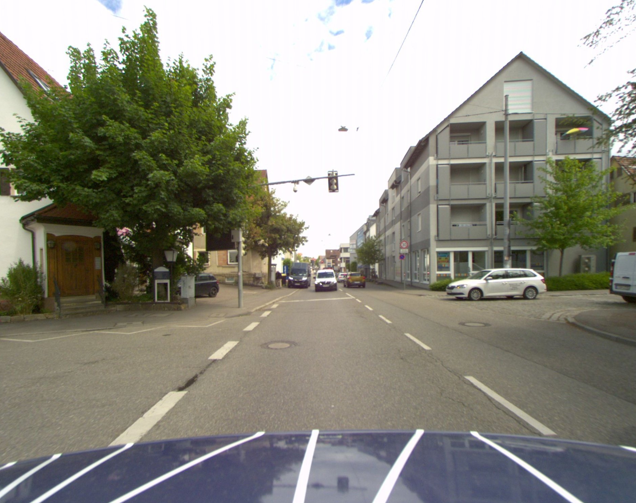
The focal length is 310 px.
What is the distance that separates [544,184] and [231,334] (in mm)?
21325

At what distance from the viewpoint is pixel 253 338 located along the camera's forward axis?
7.85 metres

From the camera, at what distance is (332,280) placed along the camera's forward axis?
25.3 meters

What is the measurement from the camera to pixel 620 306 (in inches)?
466

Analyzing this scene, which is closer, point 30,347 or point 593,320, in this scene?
point 30,347

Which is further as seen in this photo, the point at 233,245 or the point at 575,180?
the point at 575,180

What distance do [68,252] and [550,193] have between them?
24699mm

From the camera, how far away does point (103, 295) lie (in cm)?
1263

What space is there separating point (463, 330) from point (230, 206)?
8.31 meters

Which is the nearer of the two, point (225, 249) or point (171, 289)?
point (171, 289)

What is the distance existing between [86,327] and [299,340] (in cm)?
736

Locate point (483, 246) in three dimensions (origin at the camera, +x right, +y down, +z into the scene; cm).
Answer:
(1165, -27, 2198)

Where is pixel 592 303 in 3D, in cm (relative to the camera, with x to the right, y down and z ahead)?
(1152, 220, 1298)

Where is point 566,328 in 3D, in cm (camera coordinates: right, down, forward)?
(637, 199, 786)

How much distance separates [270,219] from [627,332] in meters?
24.8

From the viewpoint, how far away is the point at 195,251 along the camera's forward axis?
33.3 metres

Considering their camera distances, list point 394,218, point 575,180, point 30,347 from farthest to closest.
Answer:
point 394,218, point 575,180, point 30,347

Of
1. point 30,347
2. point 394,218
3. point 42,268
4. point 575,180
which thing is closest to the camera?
point 30,347

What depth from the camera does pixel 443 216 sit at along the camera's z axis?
22200mm

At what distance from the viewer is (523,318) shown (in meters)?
9.66

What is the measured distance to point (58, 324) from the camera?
34.2 feet

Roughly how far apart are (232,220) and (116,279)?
6233 millimetres

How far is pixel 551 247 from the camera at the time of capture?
18352mm
